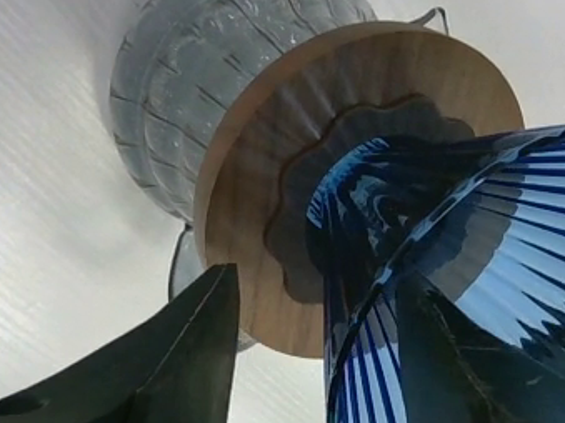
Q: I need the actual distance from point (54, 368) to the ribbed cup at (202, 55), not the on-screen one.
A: 16.2 centimetres
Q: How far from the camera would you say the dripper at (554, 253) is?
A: 16.2 centimetres
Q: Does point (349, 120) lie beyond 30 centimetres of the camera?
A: no
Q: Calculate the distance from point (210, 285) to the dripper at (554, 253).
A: 8.9 centimetres
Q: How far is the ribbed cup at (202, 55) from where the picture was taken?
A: 20.7 centimetres
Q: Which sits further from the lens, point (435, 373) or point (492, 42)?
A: point (492, 42)
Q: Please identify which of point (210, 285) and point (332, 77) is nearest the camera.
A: point (210, 285)
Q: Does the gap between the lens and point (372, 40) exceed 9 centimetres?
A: yes
